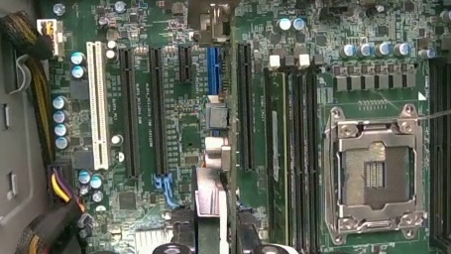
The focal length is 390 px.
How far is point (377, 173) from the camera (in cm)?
28.5
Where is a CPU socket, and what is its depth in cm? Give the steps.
Location: (373, 158)
Endpoints: (371, 120), (376, 231)
Span in pixels = √((376 - 371)² + (231 - 120)²) = 111 px
Actual span ≈ 8.2 cm
Distance = focal length · actual span / span in pixels = 390 · 8.2 / 111 = 28.8 cm
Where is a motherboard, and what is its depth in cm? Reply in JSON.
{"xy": [328, 77], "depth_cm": 28.0}
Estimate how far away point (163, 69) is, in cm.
27.3
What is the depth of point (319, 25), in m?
0.278
